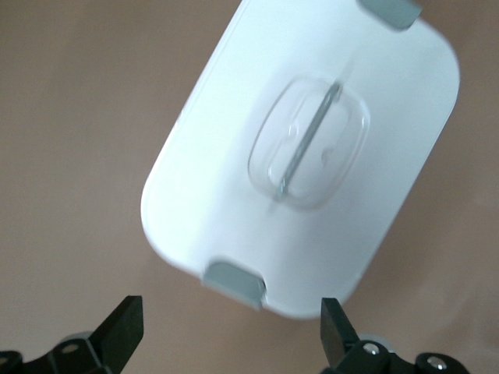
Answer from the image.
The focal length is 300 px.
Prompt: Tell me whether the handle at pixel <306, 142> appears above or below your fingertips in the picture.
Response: Above.

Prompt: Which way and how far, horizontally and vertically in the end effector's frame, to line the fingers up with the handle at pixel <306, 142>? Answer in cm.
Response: Right: 6.4 centimetres, up: 9.8 centimetres.

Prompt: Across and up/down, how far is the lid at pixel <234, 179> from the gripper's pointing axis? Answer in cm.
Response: Left: 0.7 centimetres, up: 6.1 centimetres.

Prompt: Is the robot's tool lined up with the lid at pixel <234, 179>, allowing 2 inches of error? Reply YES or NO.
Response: NO.

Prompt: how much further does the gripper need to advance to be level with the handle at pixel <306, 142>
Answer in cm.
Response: 14.4 centimetres.

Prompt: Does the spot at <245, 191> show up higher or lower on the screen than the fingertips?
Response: Higher.

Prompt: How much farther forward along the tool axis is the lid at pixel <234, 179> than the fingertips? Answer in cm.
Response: 13.7 centimetres.

